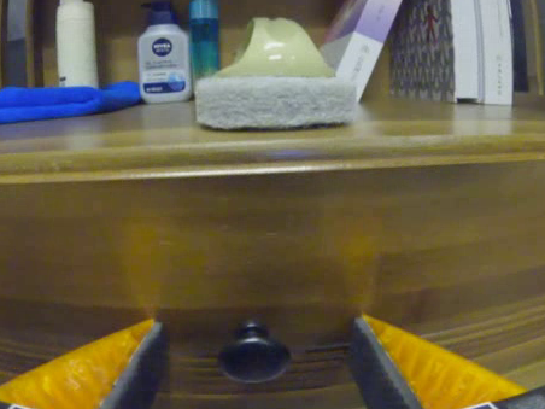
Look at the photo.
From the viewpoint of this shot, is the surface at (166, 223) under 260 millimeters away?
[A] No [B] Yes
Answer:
[B] Yes
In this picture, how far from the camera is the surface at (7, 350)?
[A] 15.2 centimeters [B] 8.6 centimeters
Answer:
[A] 15.2 centimeters
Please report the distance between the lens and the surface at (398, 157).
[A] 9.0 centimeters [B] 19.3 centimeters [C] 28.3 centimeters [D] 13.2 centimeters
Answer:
[D] 13.2 centimeters
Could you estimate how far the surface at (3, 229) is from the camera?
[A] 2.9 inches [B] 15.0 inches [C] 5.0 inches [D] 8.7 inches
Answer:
[C] 5.0 inches
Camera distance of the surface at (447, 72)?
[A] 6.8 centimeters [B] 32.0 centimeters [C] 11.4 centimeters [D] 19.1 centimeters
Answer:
[B] 32.0 centimeters
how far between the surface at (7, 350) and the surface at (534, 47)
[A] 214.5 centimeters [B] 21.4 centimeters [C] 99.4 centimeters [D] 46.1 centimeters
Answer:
[D] 46.1 centimeters
